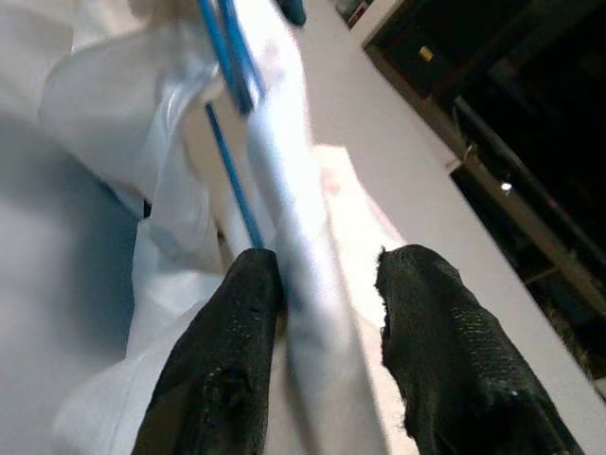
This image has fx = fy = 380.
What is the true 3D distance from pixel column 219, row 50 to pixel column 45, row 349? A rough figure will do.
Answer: 14 cm
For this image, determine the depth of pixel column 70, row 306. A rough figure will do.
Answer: 17 cm
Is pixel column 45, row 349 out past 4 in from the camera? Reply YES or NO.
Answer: YES
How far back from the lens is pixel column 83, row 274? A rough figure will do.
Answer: 18 cm
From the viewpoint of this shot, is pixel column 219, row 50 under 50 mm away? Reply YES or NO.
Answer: NO
